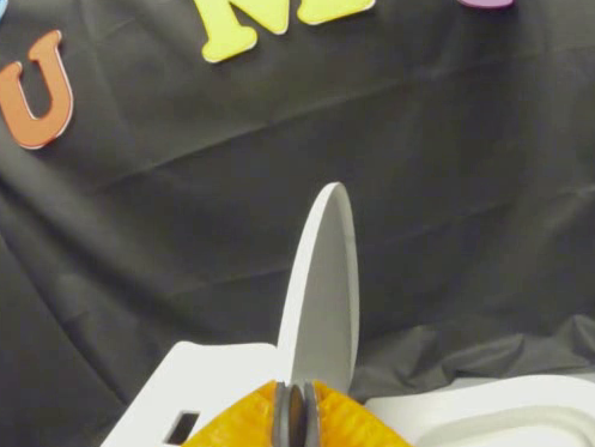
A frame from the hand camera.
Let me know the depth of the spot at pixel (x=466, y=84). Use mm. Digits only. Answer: 755
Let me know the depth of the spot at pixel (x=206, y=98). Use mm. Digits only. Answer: 837
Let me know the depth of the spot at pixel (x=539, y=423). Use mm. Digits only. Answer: 403
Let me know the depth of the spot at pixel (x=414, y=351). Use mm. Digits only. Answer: 1112
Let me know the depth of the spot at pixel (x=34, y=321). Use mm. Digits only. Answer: 1015
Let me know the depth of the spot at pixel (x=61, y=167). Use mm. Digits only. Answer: 965
